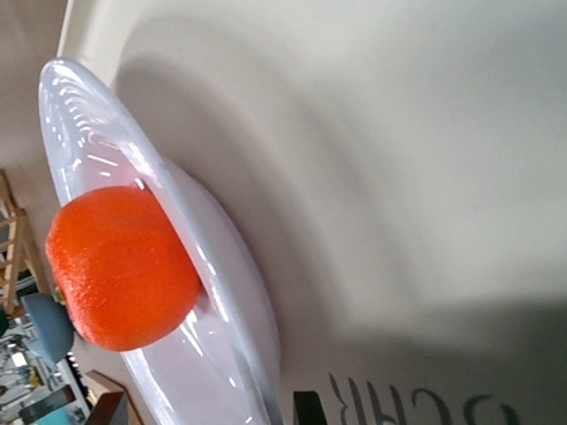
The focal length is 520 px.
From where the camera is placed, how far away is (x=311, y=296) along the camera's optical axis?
0.581 feet

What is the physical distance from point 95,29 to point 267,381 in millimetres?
187

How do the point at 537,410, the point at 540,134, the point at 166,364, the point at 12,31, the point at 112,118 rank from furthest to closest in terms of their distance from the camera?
1. the point at 12,31
2. the point at 166,364
3. the point at 112,118
4. the point at 537,410
5. the point at 540,134

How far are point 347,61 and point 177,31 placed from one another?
0.084 metres

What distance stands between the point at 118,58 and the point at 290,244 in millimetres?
129

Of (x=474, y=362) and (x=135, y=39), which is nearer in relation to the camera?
(x=474, y=362)

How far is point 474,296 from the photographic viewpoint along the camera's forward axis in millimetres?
119

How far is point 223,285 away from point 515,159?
0.082 metres

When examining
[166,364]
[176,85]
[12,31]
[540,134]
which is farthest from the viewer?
[12,31]

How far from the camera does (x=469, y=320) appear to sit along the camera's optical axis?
4.86 inches

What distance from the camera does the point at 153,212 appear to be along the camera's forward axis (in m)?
0.220

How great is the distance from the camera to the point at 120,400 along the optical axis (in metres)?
0.147

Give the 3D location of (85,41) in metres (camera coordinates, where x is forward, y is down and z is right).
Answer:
(0.255, -0.086, -0.099)

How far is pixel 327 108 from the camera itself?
0.442 ft

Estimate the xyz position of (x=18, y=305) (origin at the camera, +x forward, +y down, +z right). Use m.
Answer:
(1.009, 0.188, -0.535)

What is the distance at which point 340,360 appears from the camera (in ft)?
0.582

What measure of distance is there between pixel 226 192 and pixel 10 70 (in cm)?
39.3

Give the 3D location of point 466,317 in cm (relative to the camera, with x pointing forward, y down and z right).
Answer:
(12.4, 2.5, 4.2)

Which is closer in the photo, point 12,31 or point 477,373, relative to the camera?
point 477,373

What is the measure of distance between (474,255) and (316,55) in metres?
0.060

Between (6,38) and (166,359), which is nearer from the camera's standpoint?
(166,359)

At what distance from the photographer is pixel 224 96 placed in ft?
0.567

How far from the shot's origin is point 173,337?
11.45 inches
